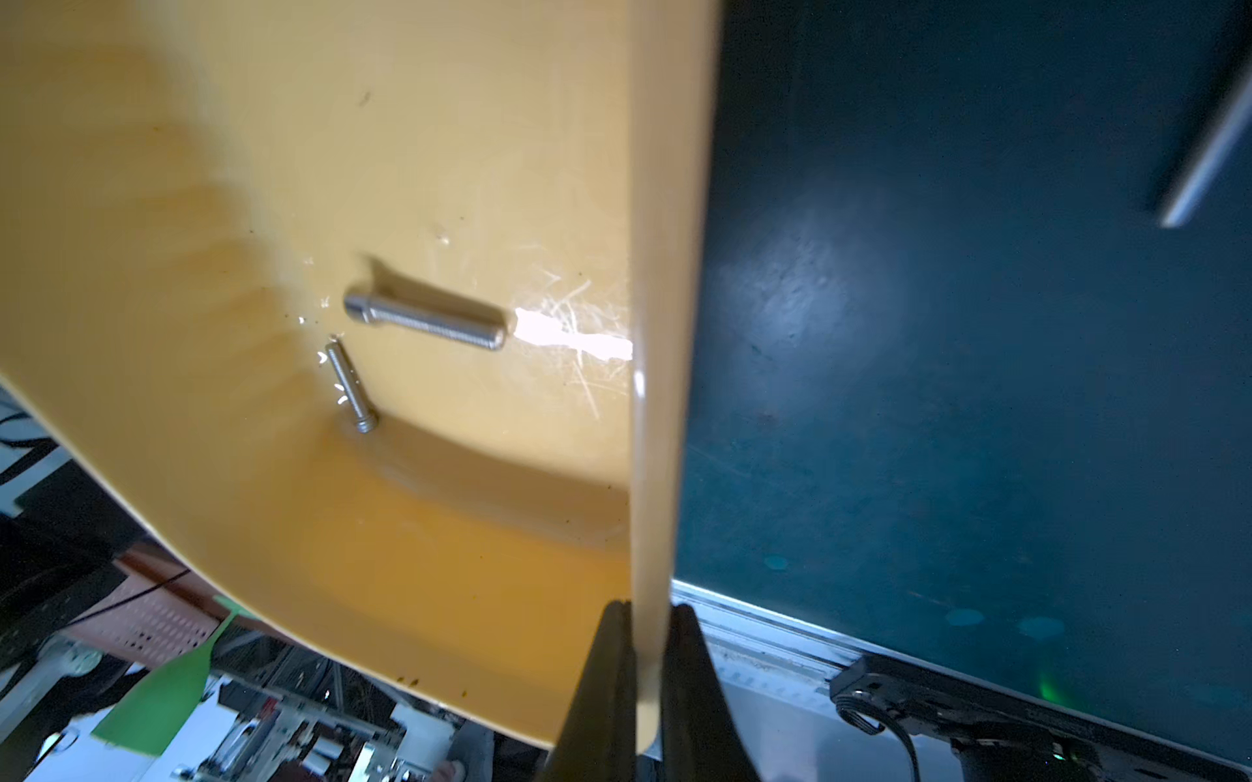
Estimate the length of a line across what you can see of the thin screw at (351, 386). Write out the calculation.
True size: about 3.7 cm
Edge pixels: (333, 340), (370, 430)
Apparent size = sqrt((370 - 333)^2 + (430 - 340)^2) = 97 px
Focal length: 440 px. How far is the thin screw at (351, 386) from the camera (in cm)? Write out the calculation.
Distance from the camera = focal length * true size / apparent size = 440 * 3.7 / 97 = 16.8 cm
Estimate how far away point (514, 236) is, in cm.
12.0
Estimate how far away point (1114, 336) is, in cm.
10.9
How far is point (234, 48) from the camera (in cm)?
11.1
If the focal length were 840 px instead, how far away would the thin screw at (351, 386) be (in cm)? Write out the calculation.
Distance from the camera = focal length * true size / apparent size = 840 * 3.7 / 97 = 32.0 cm
